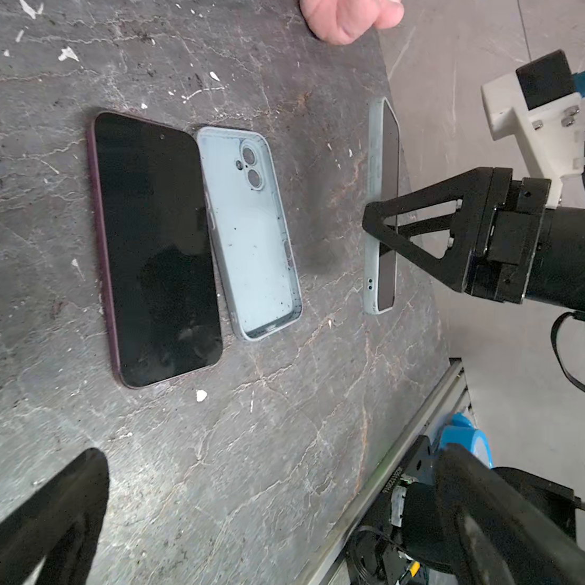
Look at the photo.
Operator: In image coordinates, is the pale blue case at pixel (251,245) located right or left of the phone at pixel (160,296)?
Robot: right
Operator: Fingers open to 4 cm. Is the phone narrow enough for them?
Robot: no
